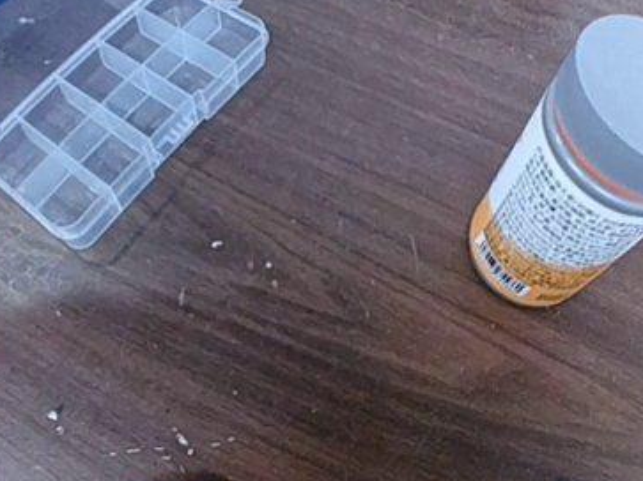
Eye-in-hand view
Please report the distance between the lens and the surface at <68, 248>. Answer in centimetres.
Looks like 22.5 centimetres.
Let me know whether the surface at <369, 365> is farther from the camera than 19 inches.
No
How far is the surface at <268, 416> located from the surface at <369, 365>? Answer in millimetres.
It's about 40 millimetres.
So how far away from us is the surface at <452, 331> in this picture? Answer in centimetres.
It's 22.0 centimetres away.
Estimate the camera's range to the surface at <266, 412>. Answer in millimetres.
Somewhere near 205 millimetres.
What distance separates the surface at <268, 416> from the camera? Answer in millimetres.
It's about 205 millimetres away.
